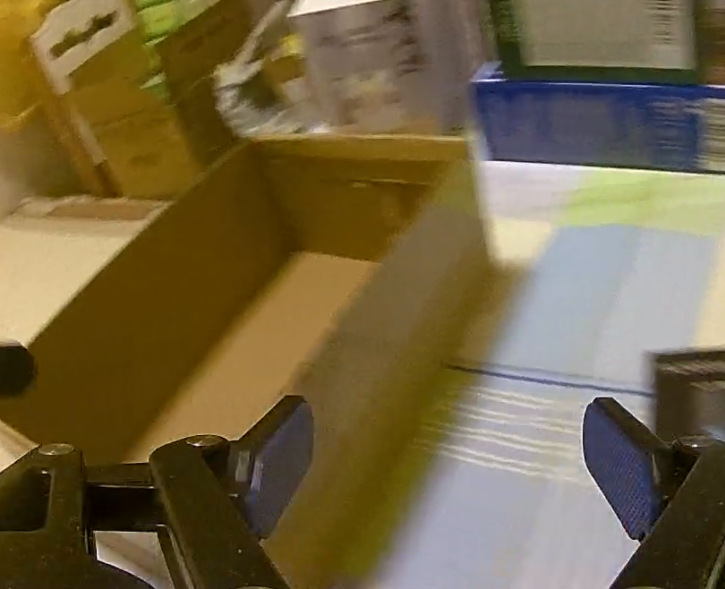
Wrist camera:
the box wall @ (236, 294) depth estimate ... 58.7cm
farther object (the surface at (83, 580) | the surface at (451, 295)) ... The surface at (451, 295)
camera depth of the surface at (65, 396) ... 44.2cm
point-to-point distance the surface at (218, 422)–the box wall @ (236, 294) ... 13.1cm
the surface at (697, 353) z-depth ... 36.8cm
